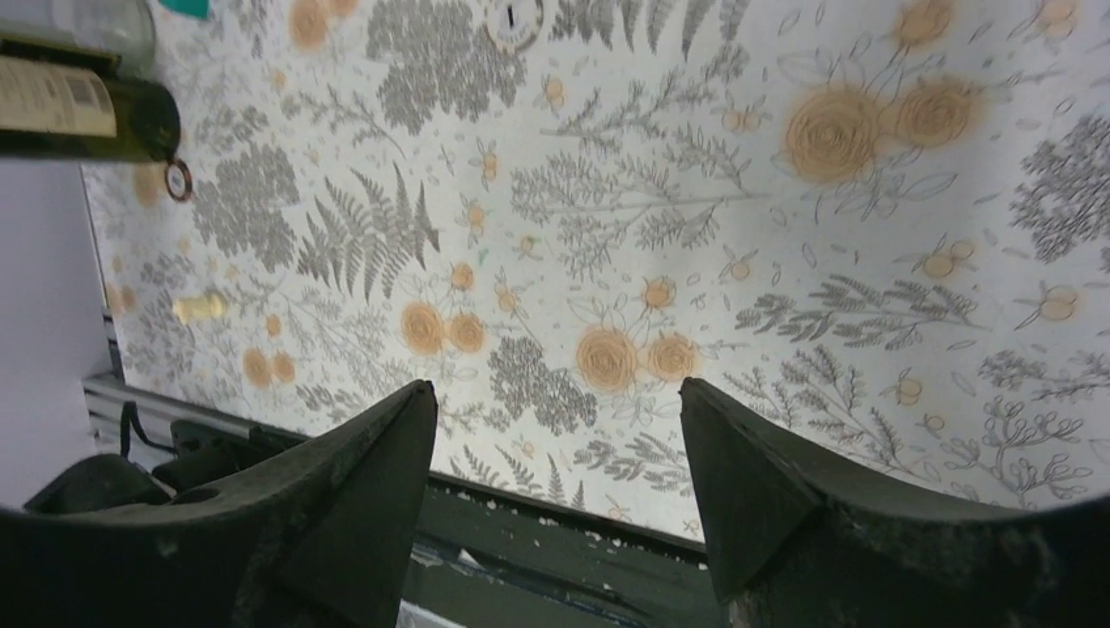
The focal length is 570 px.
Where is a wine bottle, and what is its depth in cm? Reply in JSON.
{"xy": [79, 114], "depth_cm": 43.7}
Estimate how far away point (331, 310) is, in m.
0.460
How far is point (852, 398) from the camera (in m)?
0.287
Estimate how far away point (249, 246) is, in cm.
49.3
